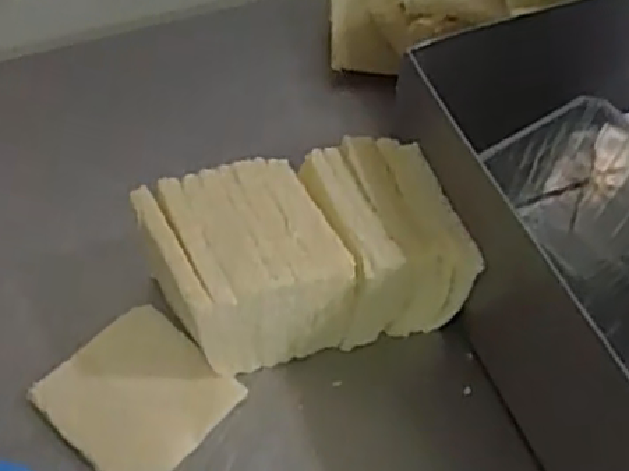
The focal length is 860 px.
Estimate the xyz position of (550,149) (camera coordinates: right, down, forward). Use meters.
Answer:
(0.162, -0.060, 0.601)

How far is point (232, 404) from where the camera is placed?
0.526m

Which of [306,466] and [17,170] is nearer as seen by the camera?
[306,466]

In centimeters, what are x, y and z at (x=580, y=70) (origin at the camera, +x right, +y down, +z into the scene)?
(19.8, -12.4, 64.5)

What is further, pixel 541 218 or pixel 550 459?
pixel 541 218

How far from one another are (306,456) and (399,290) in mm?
114

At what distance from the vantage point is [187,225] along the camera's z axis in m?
0.504

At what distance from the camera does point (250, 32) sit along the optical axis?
72.1 cm

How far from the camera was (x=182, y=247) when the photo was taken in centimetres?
49.2

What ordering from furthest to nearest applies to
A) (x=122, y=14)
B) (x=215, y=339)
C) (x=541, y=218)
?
(x=122, y=14) → (x=541, y=218) → (x=215, y=339)

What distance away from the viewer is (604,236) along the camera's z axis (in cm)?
61.6

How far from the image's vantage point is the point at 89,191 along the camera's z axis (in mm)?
655

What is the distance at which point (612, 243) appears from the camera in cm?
61.4

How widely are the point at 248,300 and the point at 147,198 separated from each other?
0.087 meters

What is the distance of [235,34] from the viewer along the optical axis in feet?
2.383

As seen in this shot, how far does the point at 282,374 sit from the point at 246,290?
0.313 feet

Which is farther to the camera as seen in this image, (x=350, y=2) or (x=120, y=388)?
(x=350, y=2)

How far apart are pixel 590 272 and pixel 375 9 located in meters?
0.250

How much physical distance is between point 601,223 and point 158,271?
30.8cm

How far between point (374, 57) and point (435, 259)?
0.231 metres

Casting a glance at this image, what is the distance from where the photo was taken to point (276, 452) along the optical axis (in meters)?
0.529

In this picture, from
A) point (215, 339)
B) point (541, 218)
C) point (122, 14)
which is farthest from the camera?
point (122, 14)

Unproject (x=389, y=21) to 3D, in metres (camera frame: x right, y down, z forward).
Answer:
(0.057, -0.163, 0.645)
